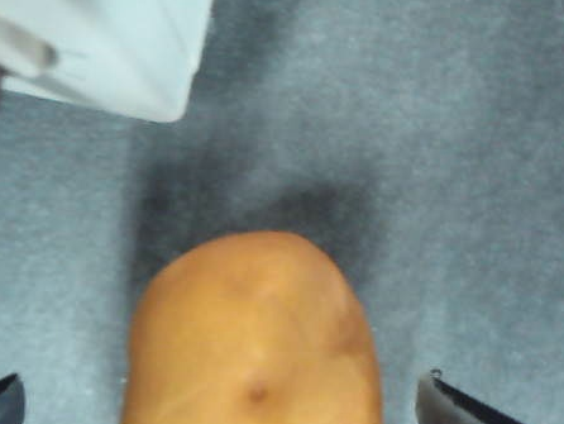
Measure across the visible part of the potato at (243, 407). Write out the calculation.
True span ≈ 5.3 cm
Opposite edges: (123, 407), (381, 407)
Apparent span = 381 − 123 = 258 px
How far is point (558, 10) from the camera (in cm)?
15.0
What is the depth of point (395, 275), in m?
0.16
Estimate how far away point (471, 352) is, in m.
0.16
